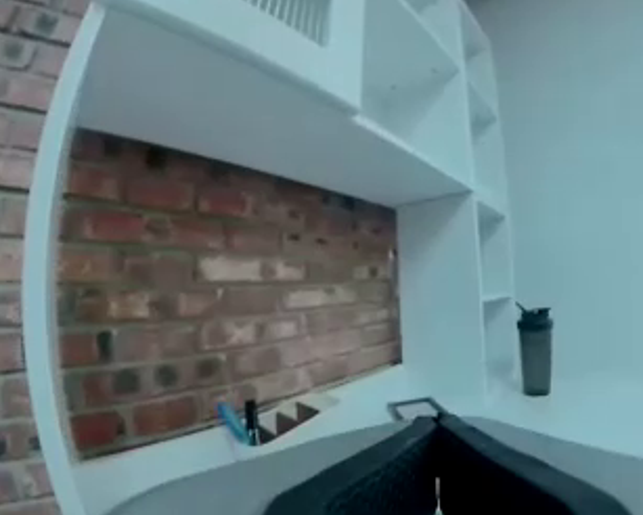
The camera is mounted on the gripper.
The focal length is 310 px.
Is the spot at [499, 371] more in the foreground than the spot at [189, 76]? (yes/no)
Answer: no
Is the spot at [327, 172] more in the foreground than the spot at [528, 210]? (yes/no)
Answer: yes
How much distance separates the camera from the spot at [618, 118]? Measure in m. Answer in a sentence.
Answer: From the viewpoint of this photo, the spot at [618, 118] is 0.751 m away.
